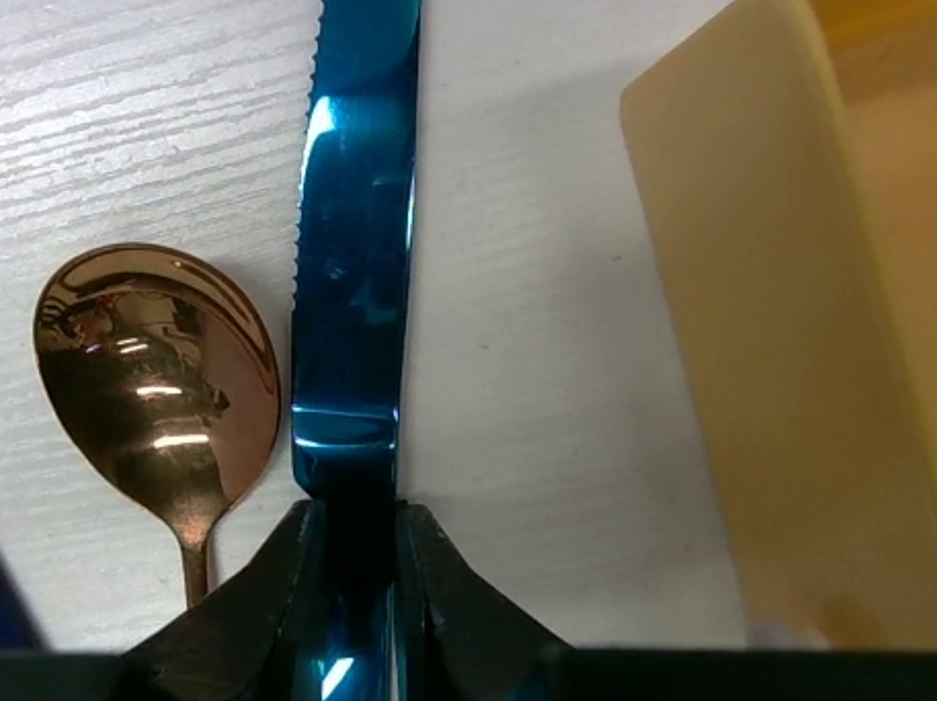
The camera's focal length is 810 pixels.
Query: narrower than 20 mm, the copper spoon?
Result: nope
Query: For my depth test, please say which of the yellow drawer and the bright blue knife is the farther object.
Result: the bright blue knife
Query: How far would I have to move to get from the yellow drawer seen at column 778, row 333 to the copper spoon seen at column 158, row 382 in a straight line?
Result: 85 mm
